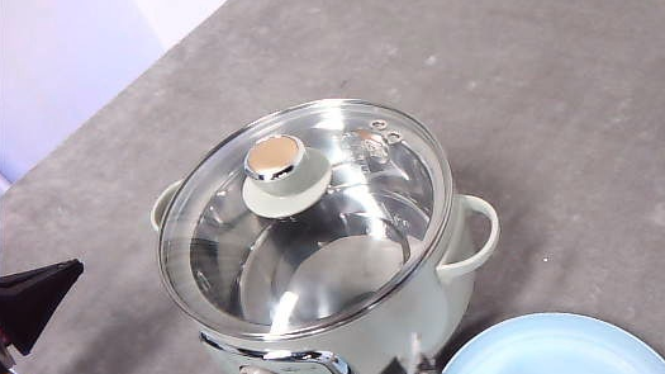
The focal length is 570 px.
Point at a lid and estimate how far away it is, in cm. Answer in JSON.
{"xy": [284, 184], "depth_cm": 42.3}
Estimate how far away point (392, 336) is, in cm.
42.9
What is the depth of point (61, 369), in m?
0.58
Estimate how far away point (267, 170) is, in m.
0.42
